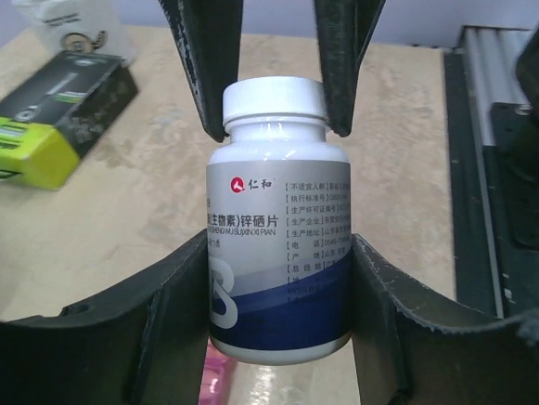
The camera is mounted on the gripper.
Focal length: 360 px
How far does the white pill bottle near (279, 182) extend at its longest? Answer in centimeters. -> 8.6 cm
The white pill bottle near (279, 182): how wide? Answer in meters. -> 0.046 m
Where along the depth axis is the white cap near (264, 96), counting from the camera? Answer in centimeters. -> 11.0 cm
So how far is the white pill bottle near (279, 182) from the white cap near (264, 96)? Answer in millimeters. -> 27 mm
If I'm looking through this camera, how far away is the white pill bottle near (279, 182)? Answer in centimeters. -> 10.5 cm
